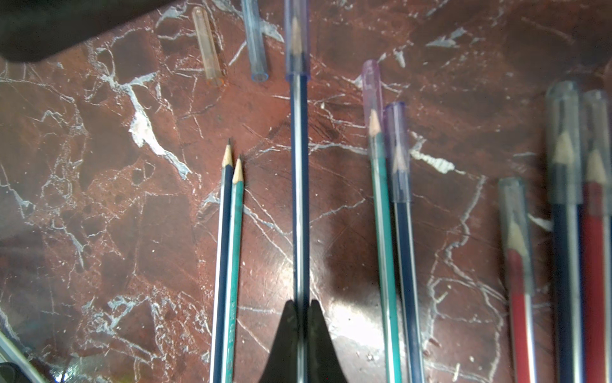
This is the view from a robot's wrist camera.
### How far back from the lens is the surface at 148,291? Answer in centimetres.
16.6

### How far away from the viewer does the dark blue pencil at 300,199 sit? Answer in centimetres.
8.8

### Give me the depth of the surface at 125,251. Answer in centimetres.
17.2

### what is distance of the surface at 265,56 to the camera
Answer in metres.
0.134

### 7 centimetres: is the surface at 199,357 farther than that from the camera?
Yes.

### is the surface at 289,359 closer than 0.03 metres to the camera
No.

